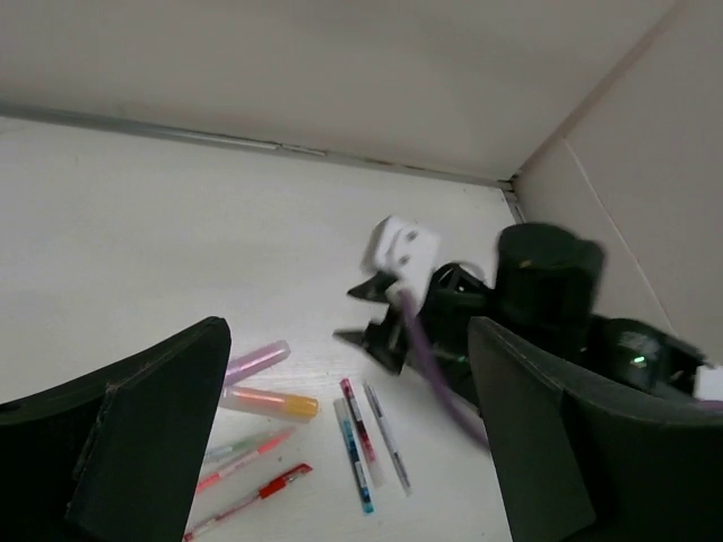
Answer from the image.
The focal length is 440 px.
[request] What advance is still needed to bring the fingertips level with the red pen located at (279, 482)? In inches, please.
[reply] About 2.0 inches
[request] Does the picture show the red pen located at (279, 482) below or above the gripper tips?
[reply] Below
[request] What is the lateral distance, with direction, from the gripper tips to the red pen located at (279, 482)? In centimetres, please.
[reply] 9.1 centimetres to the left
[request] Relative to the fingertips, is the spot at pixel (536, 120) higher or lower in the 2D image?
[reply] Higher
